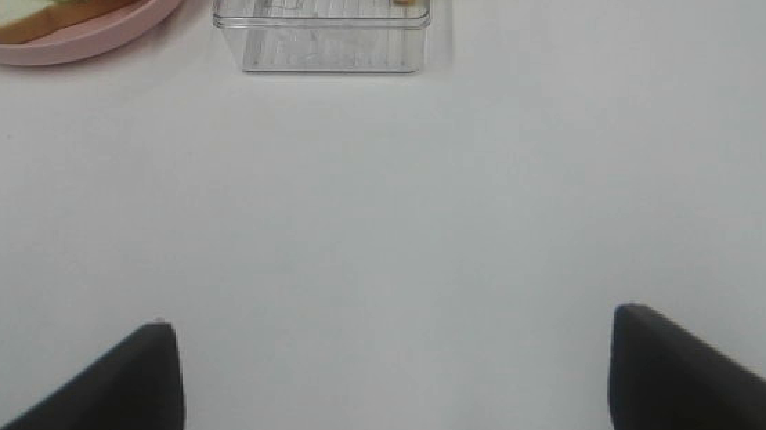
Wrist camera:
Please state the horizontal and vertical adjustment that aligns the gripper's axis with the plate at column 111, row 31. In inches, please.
7 to the left, then 0 up
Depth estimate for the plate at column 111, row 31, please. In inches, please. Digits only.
17
